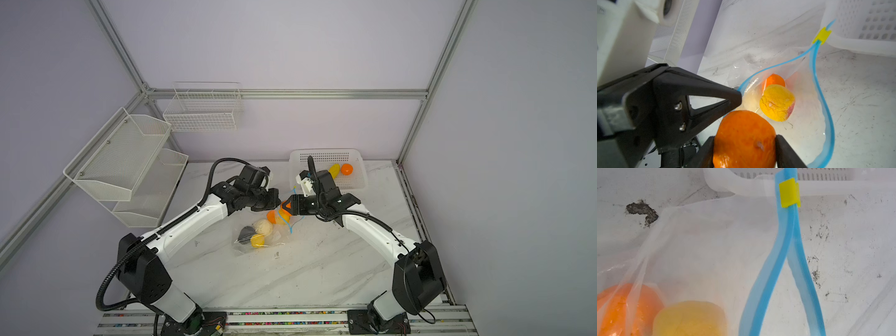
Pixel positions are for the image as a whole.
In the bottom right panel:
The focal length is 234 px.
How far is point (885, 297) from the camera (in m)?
0.442
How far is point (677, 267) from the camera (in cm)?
26.7
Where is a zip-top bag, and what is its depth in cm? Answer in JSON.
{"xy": [711, 241], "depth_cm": 28.7}
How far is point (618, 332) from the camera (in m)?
0.196
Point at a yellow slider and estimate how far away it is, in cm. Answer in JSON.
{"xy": [789, 192], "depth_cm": 12.7}
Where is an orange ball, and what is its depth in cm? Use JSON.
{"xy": [617, 317], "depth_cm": 19.5}
